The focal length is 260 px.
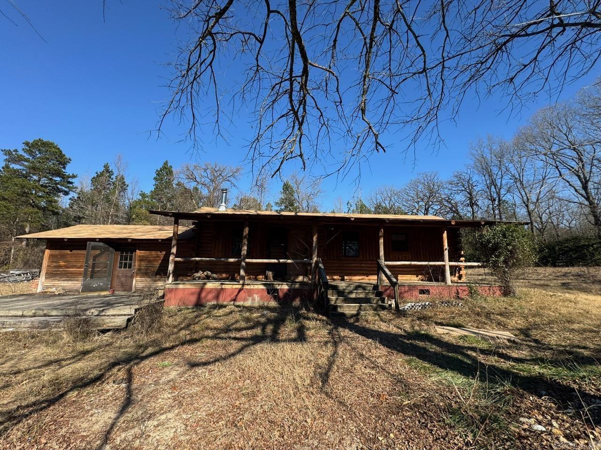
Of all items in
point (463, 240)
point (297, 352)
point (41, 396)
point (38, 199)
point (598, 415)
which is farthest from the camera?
point (38, 199)

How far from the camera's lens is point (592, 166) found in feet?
11.9

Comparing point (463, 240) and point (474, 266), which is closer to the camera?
point (474, 266)

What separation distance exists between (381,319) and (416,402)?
410 centimetres

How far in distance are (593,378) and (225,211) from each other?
9.78m

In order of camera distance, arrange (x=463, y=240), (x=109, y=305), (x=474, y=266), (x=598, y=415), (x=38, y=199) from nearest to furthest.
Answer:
1. (x=598, y=415)
2. (x=109, y=305)
3. (x=474, y=266)
4. (x=463, y=240)
5. (x=38, y=199)

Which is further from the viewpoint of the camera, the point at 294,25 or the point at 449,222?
the point at 449,222

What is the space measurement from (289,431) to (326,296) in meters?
5.16

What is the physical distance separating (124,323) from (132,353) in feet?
5.10

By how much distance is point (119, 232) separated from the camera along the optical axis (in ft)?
43.2

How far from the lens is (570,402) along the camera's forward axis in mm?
2828

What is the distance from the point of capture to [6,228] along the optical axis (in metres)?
23.4

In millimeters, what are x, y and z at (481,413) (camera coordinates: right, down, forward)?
(1924, 2004, 2725)

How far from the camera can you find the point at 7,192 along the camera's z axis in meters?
23.7

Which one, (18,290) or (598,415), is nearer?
(598,415)

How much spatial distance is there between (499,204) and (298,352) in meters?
36.1

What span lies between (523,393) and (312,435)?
260 centimetres

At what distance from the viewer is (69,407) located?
3.16m

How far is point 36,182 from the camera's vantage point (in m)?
26.9

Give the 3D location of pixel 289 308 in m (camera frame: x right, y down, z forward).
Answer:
(-0.33, 2.64, 8.12)

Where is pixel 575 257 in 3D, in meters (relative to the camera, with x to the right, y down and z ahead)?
(19.84, 2.36, 18.50)

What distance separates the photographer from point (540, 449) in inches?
87.2

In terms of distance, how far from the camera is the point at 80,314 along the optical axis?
607cm
